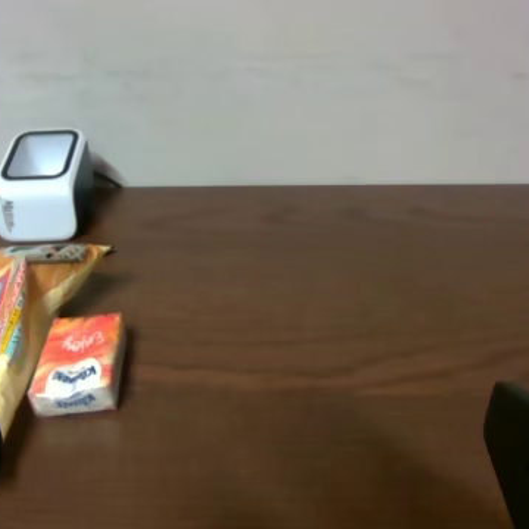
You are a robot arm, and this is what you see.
Query: Which side of the white barcode scanner do I nudge, left or right, so it ends up farther from the middle of the image?
Result: Right
Query: Someone sees this photo reflected in a mirror. Which half, left or right, should they look at to find the white barcode scanner?
Result: Right
Query: To grab the orange box at (x=75, y=384), should the gripper move toward the left or right side of the image?
Result: Left
Query: Which side of the frame, right or left, holds the orange box at (x=75, y=384)?
Result: Left
